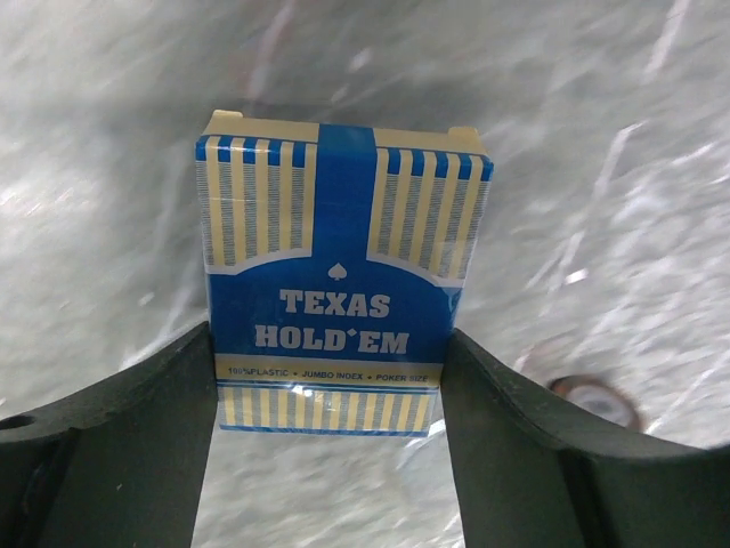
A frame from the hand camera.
Input: Depth estimate for the surface at x=216, y=330, please. Measure in millimetres.
Output: 127
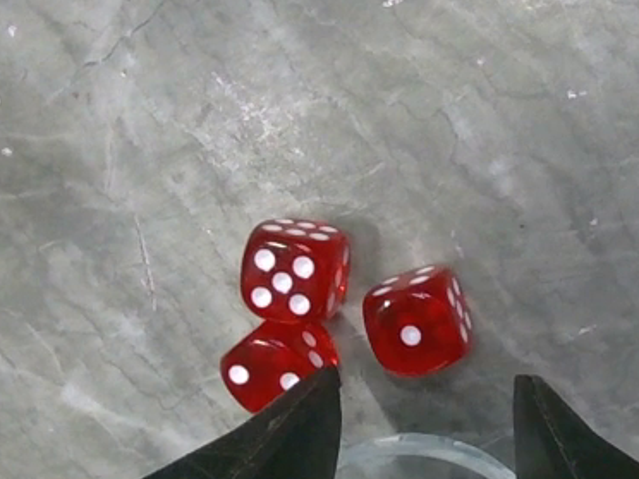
Input: Depth estimate for the surface at x=146, y=406, please. Measure in millimetres.
Output: 183
